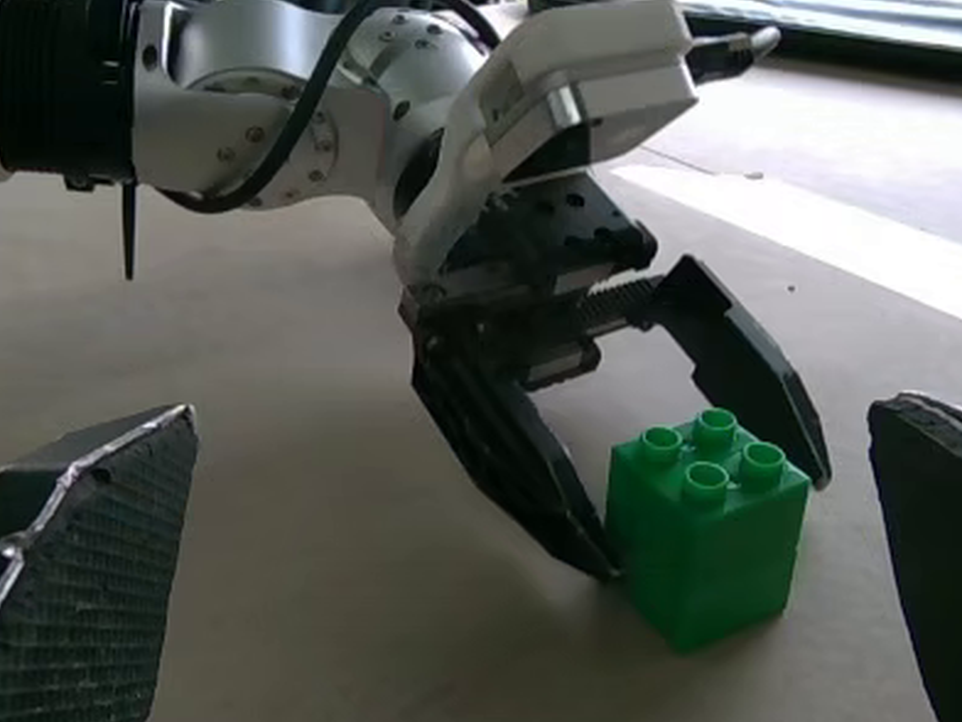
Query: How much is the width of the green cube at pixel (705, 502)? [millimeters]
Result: 44 mm
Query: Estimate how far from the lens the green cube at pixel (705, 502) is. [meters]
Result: 0.205 m
